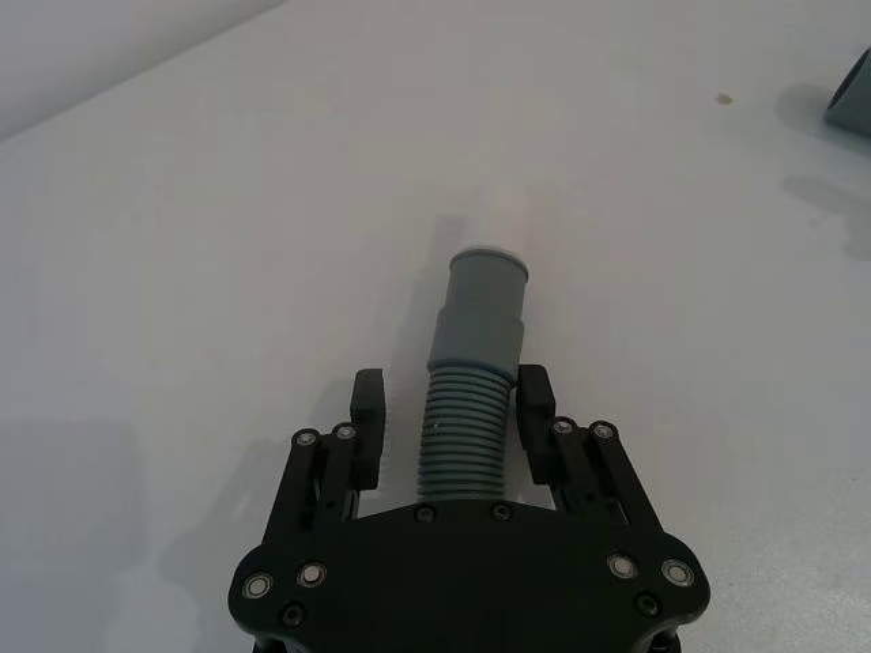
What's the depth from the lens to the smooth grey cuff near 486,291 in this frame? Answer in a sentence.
In camera coordinates, the smooth grey cuff near 486,291 has a depth of 167 mm.
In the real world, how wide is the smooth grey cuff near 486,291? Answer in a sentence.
In reality, the smooth grey cuff near 486,291 is 25 mm wide.
